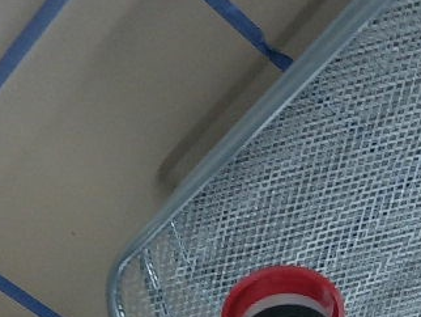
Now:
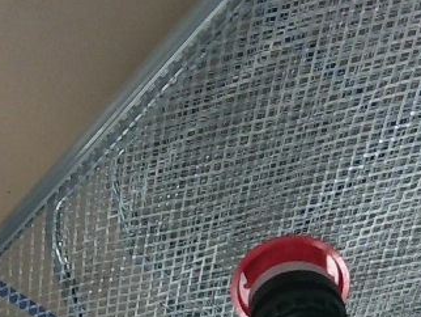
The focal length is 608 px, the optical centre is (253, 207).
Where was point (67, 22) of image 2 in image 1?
[136, 89]
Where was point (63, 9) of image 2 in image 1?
[134, 78]
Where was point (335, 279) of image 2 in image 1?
moved
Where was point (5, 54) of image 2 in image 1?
[82, 115]
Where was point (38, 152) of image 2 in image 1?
[103, 198]
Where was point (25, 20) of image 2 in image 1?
[101, 87]
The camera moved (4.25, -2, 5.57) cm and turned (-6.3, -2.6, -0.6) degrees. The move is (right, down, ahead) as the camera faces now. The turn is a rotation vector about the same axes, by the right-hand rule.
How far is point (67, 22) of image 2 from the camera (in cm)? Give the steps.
Match in image 1: (136, 89)
Lens distortion: small
Without the rotation = (136, 89) rotated by (6.3, 2.6, 0.6) degrees = (163, 18)
Disparity in x = 163 - 67 = 96 px
Pixels from centre = 163 - 253 = -90 px
Depth = (focal length × move right - pixels from centre × move ahead) / disparity = (608 × 4.25 - (-90) × 5.57) / 96 = (2584 - (-501.3)) / 96 = 3085.3 / 96 = 32.1 cm
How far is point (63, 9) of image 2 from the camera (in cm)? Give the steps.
Match in image 1: (134, 78)
Lens distortion: small
Without the rotation = (134, 78) rotated by (6.3, 2.6, 0.6) degrees = (161, 6)
Disparity in x = 161 - 63 = 98 px
Pixels from centre = 161 - 253 = -92 px
Depth = (focal length × move right - pixels from centre × move ahead) / disparity = (608 × 4.25 - (-92) × 5.57) / 98 = (2584 - (-512.44)) / 98 = 3096.44 / 98 = 31.6 cm
